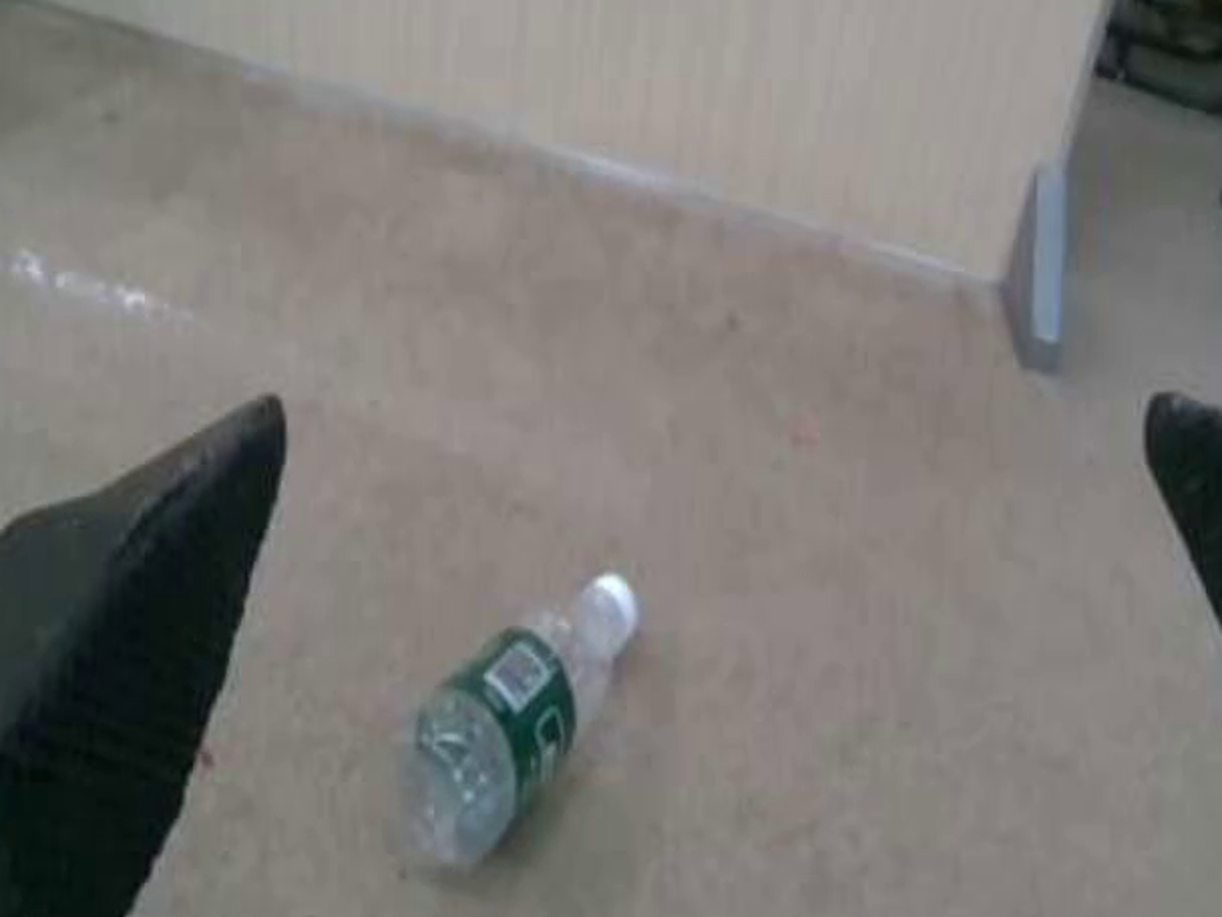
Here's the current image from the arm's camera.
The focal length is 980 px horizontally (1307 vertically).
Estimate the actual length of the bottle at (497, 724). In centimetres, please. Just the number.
16.9
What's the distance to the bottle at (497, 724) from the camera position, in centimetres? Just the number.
42.9
